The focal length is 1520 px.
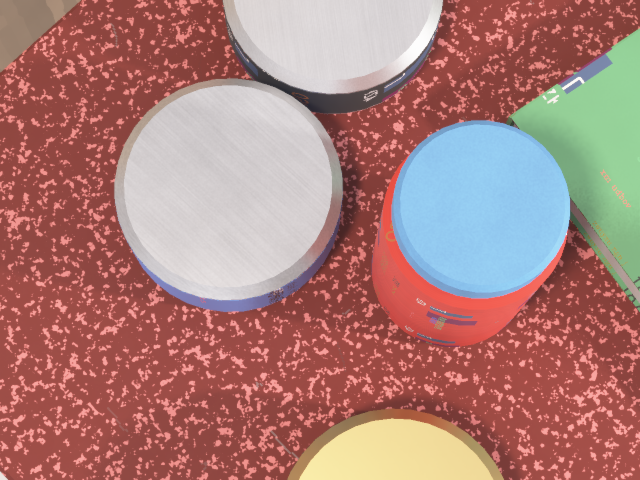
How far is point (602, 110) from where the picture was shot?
1.916ft

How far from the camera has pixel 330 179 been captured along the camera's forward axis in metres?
0.56

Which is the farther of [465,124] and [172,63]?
[172,63]

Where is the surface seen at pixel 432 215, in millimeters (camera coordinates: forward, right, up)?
(478, 35, 8)

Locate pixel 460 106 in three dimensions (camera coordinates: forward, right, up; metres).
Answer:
(0.603, 0.056, 0.053)

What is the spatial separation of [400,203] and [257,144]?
3.95 inches

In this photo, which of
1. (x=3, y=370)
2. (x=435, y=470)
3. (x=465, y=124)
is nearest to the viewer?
(x=465, y=124)

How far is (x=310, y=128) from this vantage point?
1.852ft

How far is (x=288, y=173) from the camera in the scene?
561mm

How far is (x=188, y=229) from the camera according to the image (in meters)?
0.56

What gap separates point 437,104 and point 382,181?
3.9 cm

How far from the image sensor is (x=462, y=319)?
512 millimetres

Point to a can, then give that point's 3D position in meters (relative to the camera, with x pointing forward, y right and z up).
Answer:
[229, 194], at (0.559, -0.033, 0.017)

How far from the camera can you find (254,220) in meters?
0.56

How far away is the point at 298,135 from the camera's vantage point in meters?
0.56

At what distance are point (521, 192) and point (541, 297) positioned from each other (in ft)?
0.38

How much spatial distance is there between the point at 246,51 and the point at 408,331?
122 mm

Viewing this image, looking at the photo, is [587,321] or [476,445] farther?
[587,321]
